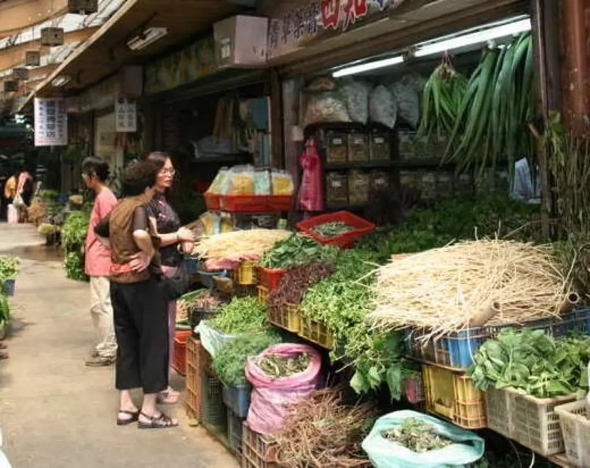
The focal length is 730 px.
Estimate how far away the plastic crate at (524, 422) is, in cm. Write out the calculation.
Opposite edges: (484, 399), (575, 399)
True size ~ 33.0 cm
Size in the image = 575 - 484 = 91 px
Distance from the camera = focal length * true size / size in the image = 730 * 33.0 / 91 = 264.7 cm
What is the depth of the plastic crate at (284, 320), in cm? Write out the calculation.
Opposite edges: (267, 317), (301, 317)
True size ~ 20.7 cm
Size in the image = 301 - 267 = 34 px
Distance from the camera = focal length * true size / size in the image = 730 * 20.7 / 34 = 444.4 cm
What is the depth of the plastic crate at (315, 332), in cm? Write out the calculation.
Opposite edges: (300, 316), (331, 350)
True size ~ 25.5 cm
Size in the image = sqrt((331 - 300)**2 + (350 - 316)**2) = 46 px
Distance from the camera = focal length * true size / size in the image = 730 * 25.5 / 46 = 404.7 cm
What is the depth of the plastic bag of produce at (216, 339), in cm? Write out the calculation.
Opposite edges: (199, 323), (222, 347)
True size ~ 23.8 cm
Size in the image = sqrt((222 - 199)**2 + (347 - 323)**2) = 33 px
Distance from the camera = focal length * true size / size in the image = 730 * 23.8 / 33 = 526.5 cm
